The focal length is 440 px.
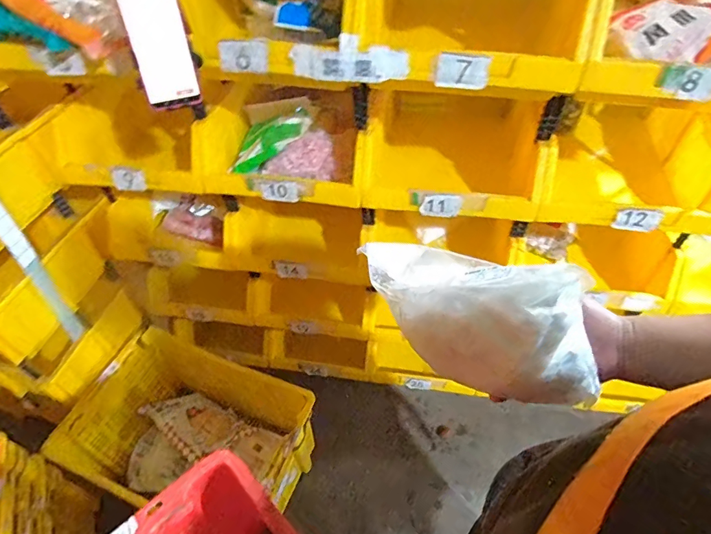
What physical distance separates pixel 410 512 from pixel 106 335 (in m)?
1.08

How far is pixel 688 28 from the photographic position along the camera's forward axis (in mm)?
657

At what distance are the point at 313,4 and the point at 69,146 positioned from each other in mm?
643

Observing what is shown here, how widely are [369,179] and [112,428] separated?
3.340ft

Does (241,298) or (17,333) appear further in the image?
(241,298)

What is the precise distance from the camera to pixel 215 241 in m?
1.28

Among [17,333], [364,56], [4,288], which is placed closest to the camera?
[364,56]

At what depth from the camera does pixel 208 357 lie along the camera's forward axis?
1.24m

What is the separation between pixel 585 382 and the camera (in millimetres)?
395

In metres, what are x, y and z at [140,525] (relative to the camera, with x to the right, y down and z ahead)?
(-0.228, 0.274, 0.469)

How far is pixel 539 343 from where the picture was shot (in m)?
0.37

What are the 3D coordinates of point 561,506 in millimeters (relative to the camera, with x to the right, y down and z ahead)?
(124, 143, 264)

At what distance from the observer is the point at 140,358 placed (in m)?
1.31

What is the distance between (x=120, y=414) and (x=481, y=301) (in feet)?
4.09

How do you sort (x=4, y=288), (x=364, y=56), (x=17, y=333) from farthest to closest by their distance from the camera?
(x=4, y=288)
(x=17, y=333)
(x=364, y=56)

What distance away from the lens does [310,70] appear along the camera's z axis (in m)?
0.72

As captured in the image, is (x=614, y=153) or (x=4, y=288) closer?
(x=614, y=153)

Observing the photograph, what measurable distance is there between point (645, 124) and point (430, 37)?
538 mm

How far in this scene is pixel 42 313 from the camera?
107.5cm

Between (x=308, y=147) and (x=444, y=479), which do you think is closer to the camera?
(x=308, y=147)

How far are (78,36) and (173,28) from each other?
0.778ft

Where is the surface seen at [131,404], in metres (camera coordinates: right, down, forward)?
(-0.654, 0.403, 1.291)

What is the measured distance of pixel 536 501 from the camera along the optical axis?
1.906 feet
